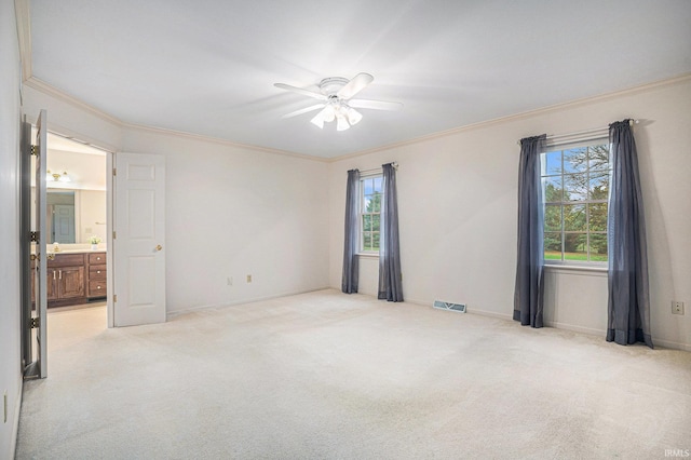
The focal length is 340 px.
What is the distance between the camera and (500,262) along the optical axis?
14.6ft

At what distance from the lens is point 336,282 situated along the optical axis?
21.9 feet

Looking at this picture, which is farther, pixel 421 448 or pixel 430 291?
pixel 430 291

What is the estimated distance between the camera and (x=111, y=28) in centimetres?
236

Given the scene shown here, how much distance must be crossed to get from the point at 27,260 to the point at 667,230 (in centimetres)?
569

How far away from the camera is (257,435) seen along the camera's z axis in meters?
1.98

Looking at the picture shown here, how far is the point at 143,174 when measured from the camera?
4379 millimetres

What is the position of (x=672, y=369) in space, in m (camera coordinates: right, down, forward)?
(2.67, 1.14, 2.81)

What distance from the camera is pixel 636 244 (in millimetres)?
3387

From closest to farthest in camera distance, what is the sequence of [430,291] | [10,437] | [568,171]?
1. [10,437]
2. [568,171]
3. [430,291]

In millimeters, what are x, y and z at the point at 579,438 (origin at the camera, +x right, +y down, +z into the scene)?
(1312, 1172, 1931)

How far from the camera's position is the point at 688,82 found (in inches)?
127

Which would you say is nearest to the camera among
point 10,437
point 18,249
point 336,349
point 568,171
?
point 10,437

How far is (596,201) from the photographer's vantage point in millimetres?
3857

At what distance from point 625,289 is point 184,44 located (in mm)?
4516

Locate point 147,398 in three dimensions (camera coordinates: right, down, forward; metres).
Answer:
(-1.39, 1.19, 2.41)

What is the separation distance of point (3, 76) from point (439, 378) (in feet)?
10.5

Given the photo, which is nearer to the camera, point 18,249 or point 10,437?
point 10,437

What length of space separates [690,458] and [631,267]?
2086 mm

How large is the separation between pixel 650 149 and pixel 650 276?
126 centimetres

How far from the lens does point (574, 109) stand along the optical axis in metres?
3.85

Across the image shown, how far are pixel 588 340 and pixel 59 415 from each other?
455 centimetres

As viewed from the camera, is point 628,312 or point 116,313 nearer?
point 628,312
